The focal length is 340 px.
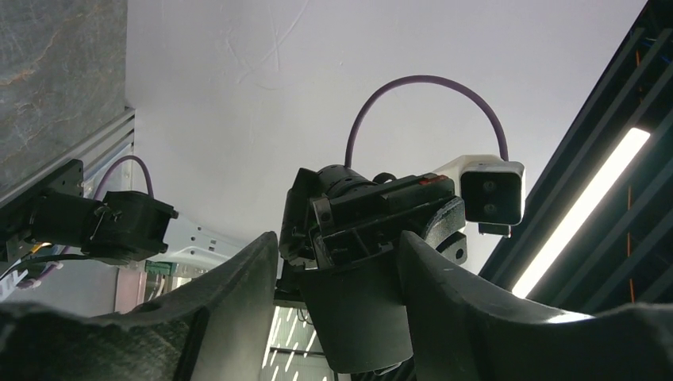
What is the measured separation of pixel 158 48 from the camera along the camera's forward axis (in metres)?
0.602

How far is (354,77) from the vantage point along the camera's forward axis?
67.5 centimetres

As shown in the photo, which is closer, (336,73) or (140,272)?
(336,73)

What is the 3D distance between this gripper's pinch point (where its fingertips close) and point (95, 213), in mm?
392

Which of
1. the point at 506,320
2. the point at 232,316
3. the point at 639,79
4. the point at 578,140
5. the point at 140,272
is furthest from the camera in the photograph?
the point at 578,140

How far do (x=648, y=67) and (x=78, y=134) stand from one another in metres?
2.442

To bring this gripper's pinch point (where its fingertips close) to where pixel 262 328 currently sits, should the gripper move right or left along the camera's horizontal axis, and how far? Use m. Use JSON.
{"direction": "left", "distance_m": 0.024}

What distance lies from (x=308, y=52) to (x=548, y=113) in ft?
1.787

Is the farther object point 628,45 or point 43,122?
point 628,45

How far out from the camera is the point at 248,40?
0.617 meters

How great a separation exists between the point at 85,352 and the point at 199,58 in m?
0.677

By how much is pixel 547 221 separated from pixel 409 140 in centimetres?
174.6

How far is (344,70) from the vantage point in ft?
2.183

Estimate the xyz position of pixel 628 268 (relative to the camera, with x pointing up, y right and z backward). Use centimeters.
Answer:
(-37.4, 138.6, -164.4)

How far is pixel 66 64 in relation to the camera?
0.417 m

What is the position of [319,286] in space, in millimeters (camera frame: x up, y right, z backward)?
(-34, -8, -123)

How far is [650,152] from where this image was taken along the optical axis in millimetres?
1694

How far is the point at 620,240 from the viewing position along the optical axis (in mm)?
1714

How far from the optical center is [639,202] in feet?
5.477

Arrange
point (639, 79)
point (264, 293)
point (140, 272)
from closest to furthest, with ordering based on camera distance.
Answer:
point (264, 293) < point (140, 272) < point (639, 79)

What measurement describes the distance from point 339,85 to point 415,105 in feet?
0.552

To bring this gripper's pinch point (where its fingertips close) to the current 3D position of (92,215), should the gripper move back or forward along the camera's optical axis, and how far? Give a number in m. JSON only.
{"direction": "forward", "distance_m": 0.259}

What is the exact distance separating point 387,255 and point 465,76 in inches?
26.49

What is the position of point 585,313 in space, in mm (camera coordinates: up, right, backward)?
(-645, 1291, -1801)

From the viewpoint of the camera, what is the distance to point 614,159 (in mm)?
1811

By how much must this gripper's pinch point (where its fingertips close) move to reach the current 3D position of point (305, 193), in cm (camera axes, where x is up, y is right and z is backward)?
(1.7, -3.5, -19.6)
